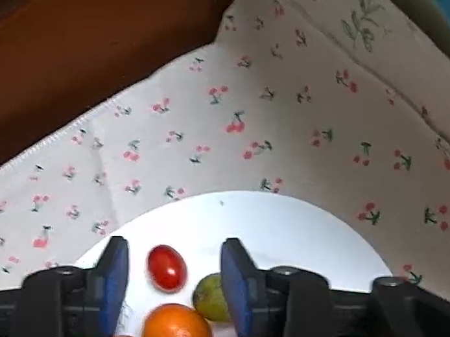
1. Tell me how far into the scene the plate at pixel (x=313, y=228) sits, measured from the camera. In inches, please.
8.4 in
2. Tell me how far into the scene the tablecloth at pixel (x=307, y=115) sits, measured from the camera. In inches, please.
10.9 in
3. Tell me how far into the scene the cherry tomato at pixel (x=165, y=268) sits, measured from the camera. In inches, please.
9.2 in
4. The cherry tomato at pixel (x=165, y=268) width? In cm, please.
2.1 cm
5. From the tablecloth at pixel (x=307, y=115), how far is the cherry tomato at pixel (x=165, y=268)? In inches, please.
4.8 in
